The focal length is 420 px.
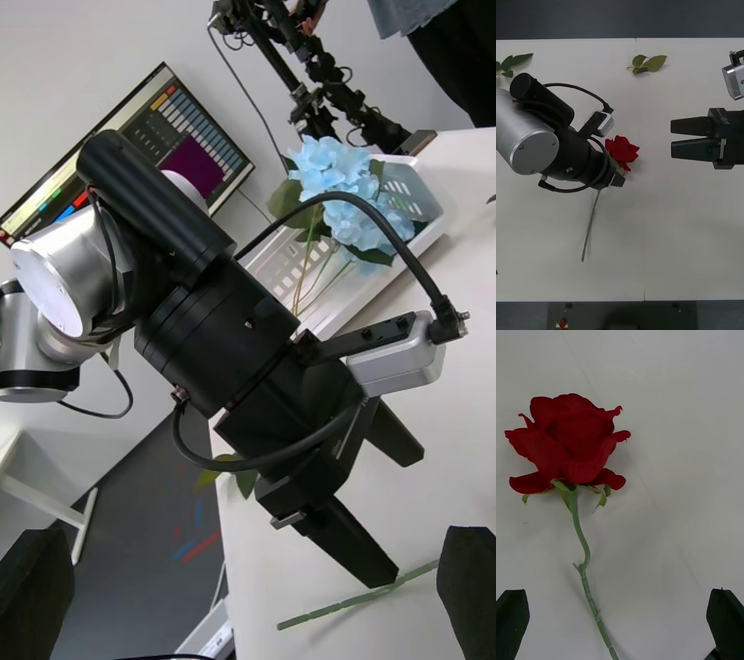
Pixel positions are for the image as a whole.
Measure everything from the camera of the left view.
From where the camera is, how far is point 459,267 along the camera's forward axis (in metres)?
0.550

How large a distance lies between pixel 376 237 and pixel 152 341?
0.427 m

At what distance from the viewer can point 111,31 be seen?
190.4 cm

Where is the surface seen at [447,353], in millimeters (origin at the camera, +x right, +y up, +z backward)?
(224, -26, -470)

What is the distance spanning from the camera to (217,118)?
2.134m

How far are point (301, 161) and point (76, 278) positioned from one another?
413mm

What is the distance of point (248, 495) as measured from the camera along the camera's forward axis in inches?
22.20

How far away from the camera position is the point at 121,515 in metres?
2.447

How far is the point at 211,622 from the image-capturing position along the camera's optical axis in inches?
53.49

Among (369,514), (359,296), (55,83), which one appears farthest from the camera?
(55,83)

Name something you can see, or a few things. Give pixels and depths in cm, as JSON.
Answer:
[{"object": "blue flowers", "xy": [349, 226], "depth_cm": 55.2}]

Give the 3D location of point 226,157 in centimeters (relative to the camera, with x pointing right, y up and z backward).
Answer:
(-11.0, 87.1, -211.4)

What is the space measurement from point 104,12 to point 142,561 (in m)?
2.560

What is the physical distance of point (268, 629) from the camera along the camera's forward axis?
412 mm

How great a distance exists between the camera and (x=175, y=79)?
1965 mm

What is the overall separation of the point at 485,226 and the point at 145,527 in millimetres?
2177

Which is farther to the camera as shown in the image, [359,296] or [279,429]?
[359,296]

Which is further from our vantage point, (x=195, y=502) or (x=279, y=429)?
(x=195, y=502)
